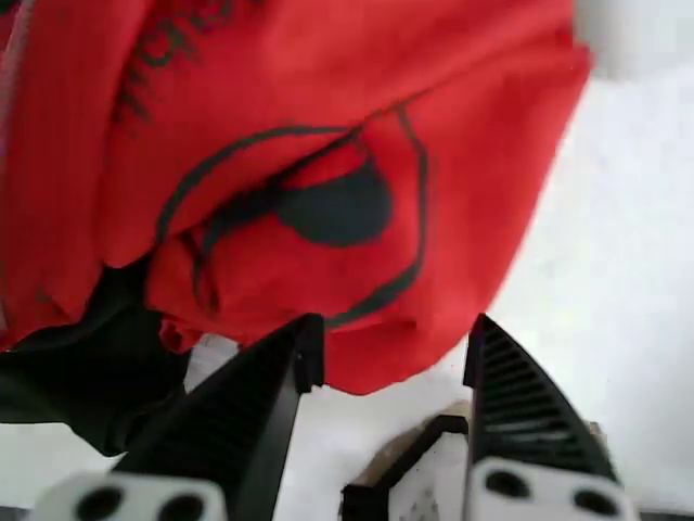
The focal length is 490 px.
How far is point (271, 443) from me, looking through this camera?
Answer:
0.097 m from the camera.
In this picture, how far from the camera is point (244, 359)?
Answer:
Close to 0.111 m.
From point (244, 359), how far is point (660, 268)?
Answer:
0.187 m or so.
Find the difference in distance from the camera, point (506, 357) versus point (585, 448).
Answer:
By about 0.025 m.
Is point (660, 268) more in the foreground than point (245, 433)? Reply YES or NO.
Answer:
NO.
